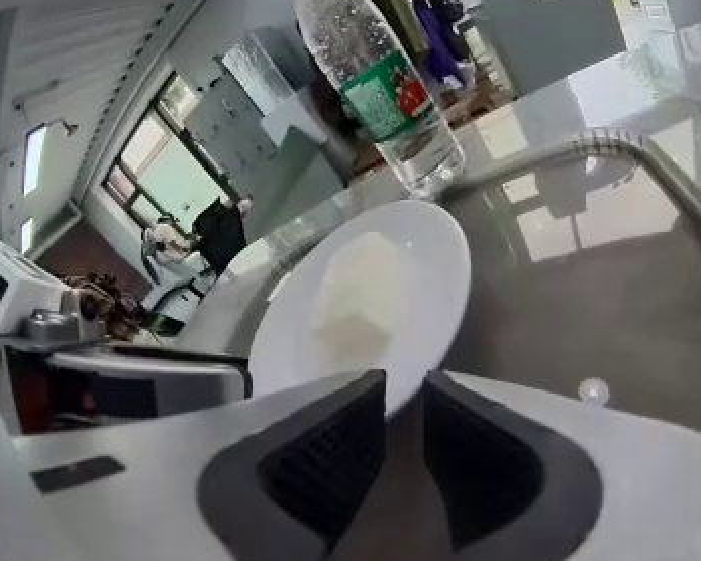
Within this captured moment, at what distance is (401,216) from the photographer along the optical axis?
189mm

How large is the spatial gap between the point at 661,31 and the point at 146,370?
3.347 metres

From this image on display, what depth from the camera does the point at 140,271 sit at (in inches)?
232.70

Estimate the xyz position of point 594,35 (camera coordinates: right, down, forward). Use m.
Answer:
(1.089, -1.082, 0.808)

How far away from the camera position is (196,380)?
15.6 centimetres

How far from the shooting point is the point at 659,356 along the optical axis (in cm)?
7.8

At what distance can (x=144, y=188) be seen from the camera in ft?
15.341

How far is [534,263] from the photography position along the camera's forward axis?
0.467 feet

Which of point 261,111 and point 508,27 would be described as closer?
point 508,27

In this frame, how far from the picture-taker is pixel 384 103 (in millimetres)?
201

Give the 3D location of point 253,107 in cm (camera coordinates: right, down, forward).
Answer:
(-95.1, -154.8, 250.6)

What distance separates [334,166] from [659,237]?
2592 mm

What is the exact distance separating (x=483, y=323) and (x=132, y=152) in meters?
5.740

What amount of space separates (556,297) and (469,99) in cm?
232.1

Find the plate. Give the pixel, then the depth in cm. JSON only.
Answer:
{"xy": [437, 263], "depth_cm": 15.2}

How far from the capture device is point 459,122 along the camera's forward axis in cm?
175.1

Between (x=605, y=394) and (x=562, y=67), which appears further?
(x=562, y=67)

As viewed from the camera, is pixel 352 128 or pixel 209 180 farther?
pixel 209 180
